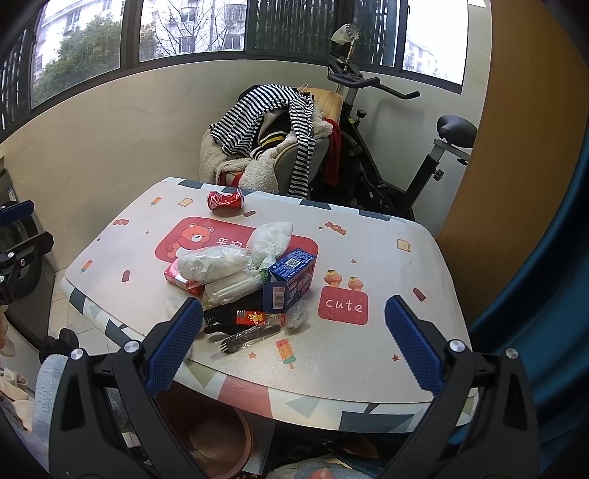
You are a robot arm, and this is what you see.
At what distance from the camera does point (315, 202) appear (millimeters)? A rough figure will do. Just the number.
697
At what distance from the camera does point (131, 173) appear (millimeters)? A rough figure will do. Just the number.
995
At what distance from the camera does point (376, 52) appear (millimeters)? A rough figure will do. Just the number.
1225
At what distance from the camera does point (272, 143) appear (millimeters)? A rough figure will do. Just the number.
862
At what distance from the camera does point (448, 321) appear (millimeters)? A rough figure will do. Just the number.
371
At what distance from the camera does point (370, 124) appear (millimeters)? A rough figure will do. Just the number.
1307
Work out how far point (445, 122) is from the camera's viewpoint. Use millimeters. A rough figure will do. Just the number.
692
